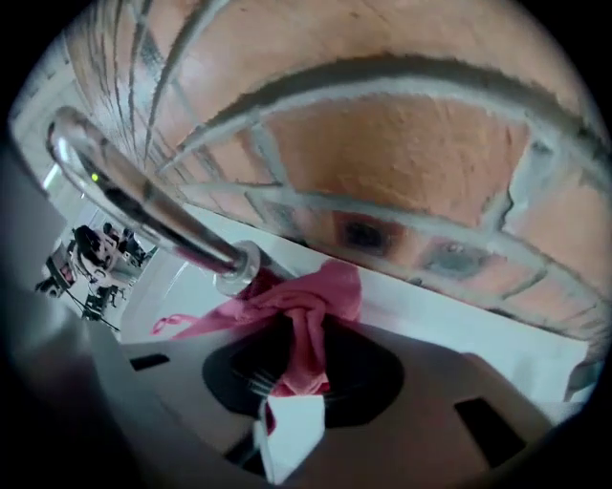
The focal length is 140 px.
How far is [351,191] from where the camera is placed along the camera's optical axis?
0.07 metres

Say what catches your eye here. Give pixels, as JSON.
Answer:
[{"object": "pink cloth", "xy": [301, 310]}, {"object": "chrome curved faucet", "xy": [135, 196]}]

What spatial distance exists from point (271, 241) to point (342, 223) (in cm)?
12.2

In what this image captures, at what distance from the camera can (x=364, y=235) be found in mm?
99

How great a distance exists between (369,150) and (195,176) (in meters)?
0.23

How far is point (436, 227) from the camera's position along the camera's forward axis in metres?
0.06

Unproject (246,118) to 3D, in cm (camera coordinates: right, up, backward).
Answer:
(-3.4, 7.0, -6.3)

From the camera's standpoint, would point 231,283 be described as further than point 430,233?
Yes

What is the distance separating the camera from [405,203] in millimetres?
62

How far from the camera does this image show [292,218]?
13.4 centimetres

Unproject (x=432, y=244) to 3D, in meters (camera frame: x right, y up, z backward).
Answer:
(0.075, -0.001, -0.069)

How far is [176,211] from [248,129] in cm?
6.2

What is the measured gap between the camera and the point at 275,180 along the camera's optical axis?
9.9cm

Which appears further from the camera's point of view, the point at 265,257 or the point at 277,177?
the point at 265,257

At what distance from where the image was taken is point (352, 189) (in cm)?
7.3

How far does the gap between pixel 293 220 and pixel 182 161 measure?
188mm

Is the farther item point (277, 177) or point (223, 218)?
point (223, 218)

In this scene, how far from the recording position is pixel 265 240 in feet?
0.67
